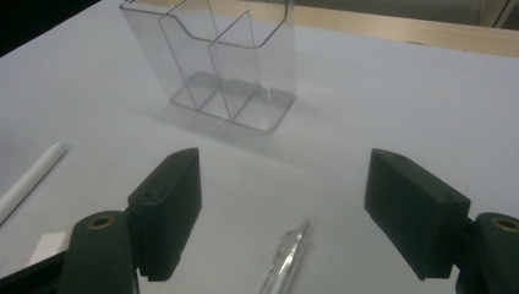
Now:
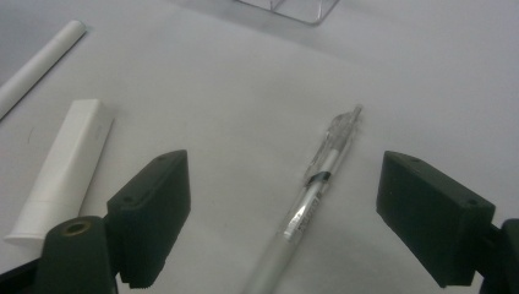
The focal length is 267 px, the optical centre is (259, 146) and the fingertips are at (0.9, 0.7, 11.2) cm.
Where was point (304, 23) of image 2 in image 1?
[259, 131]
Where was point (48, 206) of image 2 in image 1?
out of view
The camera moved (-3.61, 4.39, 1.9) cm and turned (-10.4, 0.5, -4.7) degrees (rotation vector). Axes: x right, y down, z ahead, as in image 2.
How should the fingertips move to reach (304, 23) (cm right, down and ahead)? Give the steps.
In image 1: (259, 131)
Lens distortion: small
Without the rotation = (259, 131) rotated by (10.4, -0.5, 4.7) degrees = (260, 81)
Shift in y = 81 - 23 = 58 px
Pixels from centre = 81 - 146 = -65 px
Depth = (focal length · move down - pixels from centre · move ahead) / shift = (267 · 4.39 - (-65) · 1.9) / 58 = (1172.13 - (-123.5)) / 58 = 1295.63 / 58 = 22.3 cm
Right of the camera = (x - centre x) · depth / focal length = (304 - 259) · 22.3 / 267 = 3.8 cm
Down from the camera = (y - centre y) · depth / focal length = (23 - 146) · 22.3 / 267 = -10.3 cm
From the fingertips = (right, down, depth) - fingertips = (3.8, -10.3, 22.3) - (0.9, 0.7, 11.2) = (2.9, -11.0, 11.1) cm
Between the fingers? no
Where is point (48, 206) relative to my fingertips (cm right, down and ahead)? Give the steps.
In image 1: out of view, so can't triangulate
Estimated depth ≈ 13.2 cm
Right of the camera = (x - centre x) · depth / focal length = (48 - 259) · 13.2 / 267 = -10.4 cm
Down from the camera = (y - centre y) · depth / focal length = (206 - 146) · 13.2 / 267 = 3.0 cm
From the fingertips = (right, down, depth) - fingertips = (-10.4, 3.0, 13.2) - (0.9, 0.7, 11.2) = (-11.3, 2.3, 2.0) cm
Between the fingers? no
